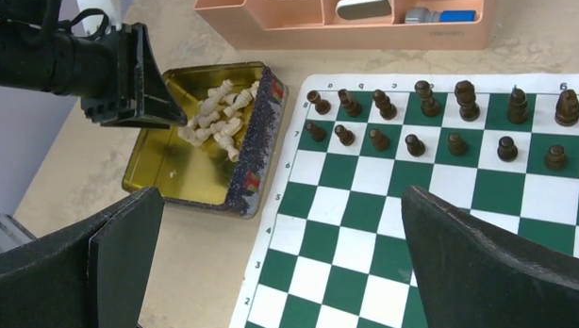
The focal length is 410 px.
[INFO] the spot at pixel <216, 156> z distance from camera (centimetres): 50.4
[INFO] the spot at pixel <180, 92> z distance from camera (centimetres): 56.0
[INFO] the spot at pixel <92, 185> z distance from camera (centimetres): 61.7
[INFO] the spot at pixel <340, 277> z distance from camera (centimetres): 38.0
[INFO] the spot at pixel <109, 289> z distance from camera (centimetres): 10.5
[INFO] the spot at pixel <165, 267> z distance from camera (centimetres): 48.8
